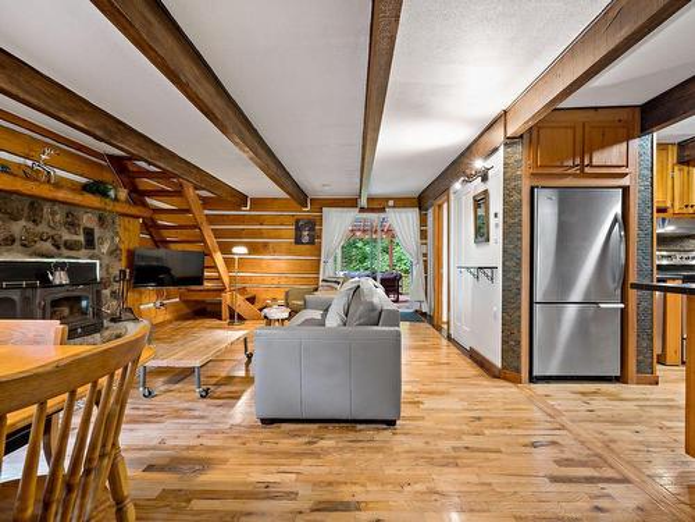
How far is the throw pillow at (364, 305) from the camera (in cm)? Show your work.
Opposite edges: (364, 277), (364, 326)
Physical span ~ 36.1 cm
Span in the image = 326 - 277 = 49 px
Focal length ~ 380 px
Distance from the camera = focal length * physical span / span in the image = 380 * 36.1 / 49 = 280.0 cm
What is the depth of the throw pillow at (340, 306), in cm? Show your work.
Opposite edges: (349, 280), (333, 327)
Physical span ~ 41.6 cm
Span in the image = sqrt((349 - 333)**2 + (327 - 280)**2) = 50 px
Distance from the camera = focal length * physical span / span in the image = 380 * 41.6 / 50 = 316.2 cm
